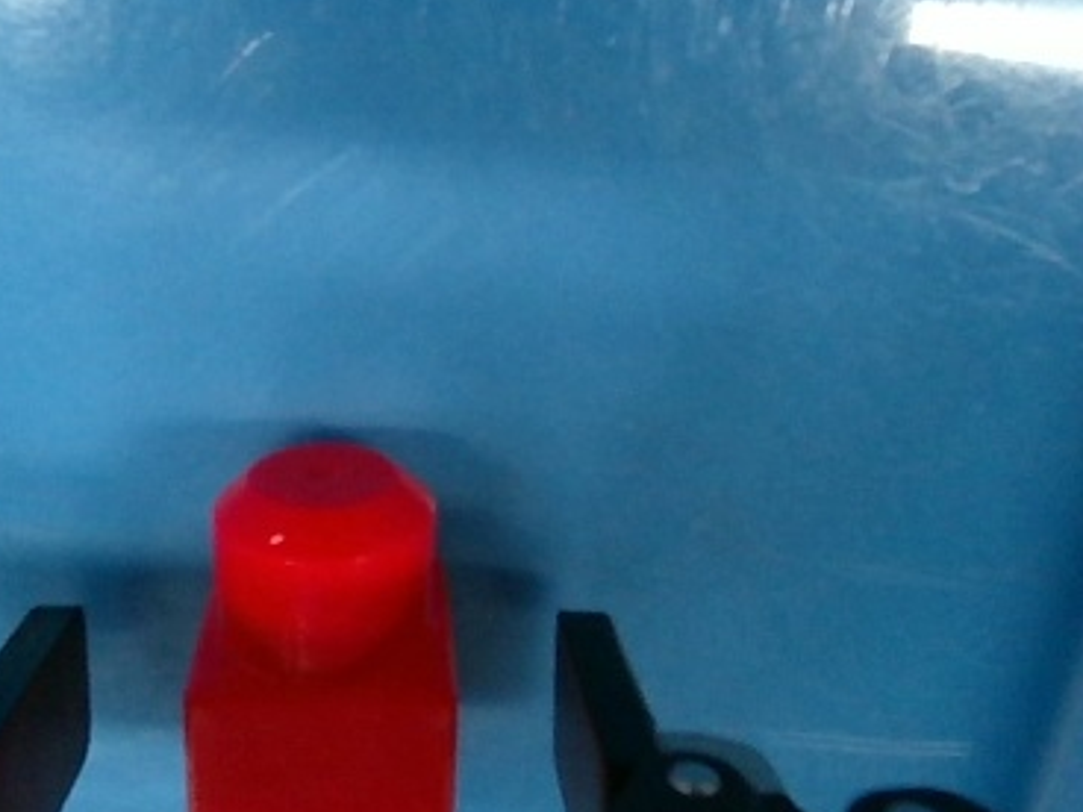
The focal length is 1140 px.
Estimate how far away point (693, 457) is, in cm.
15.2
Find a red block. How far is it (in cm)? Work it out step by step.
Position in the image: (325, 675)
Endpoints: (186, 700), (454, 700)
Size in the image = 454 - 186 = 268 px
Actual size: about 2.9 cm
Depth = focal length * actual size / size in the image = 1140 * 2.9 / 268 = 12.3 cm
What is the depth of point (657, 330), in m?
0.147
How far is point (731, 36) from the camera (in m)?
0.137
